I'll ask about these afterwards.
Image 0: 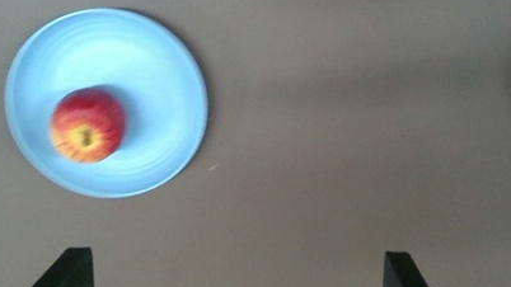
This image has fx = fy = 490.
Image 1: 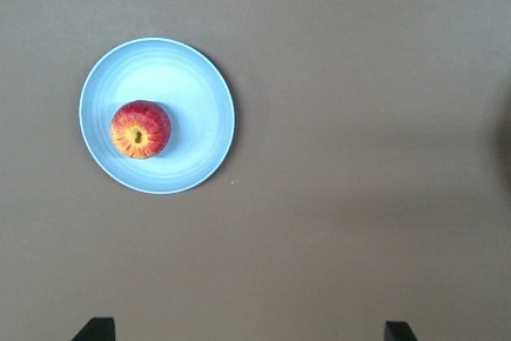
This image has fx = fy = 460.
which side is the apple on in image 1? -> Left.
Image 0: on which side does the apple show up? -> Left.
